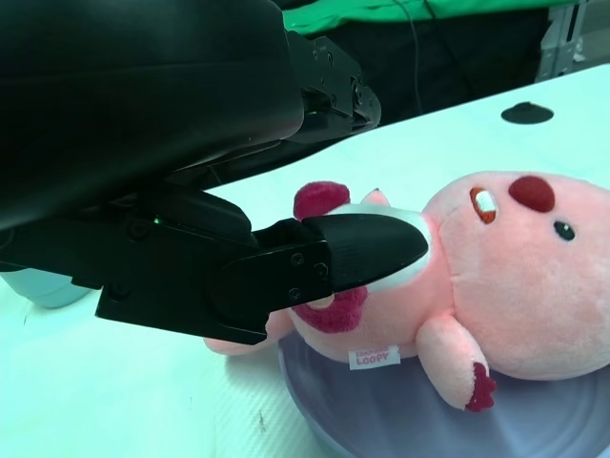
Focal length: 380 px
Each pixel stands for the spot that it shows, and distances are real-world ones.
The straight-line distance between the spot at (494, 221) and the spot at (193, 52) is 16.2 centimeters.
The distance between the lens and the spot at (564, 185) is 18.8 centimeters.
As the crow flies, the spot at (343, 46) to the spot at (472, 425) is 68.3 centimeters.
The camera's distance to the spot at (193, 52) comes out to 6.4 centimeters.
